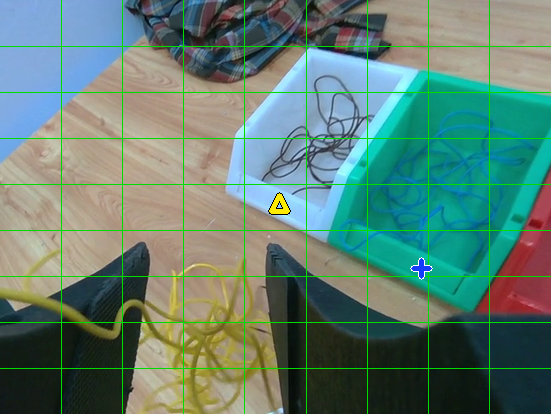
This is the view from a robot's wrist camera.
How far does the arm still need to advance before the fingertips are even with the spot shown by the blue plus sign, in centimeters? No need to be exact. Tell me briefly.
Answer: Estimated 7 cm.
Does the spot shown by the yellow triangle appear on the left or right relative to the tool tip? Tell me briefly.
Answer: Looks like right.
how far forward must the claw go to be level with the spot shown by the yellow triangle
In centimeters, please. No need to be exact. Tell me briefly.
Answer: Something like 15 cm.
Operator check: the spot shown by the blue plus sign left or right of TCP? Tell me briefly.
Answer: Going by the photo, right.
